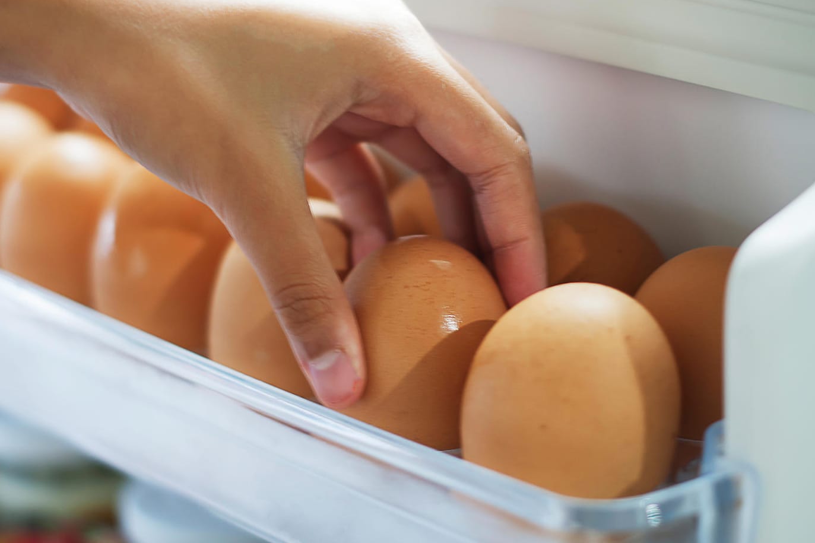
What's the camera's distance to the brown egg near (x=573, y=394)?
11.0 inches

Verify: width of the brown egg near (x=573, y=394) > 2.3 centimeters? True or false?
True

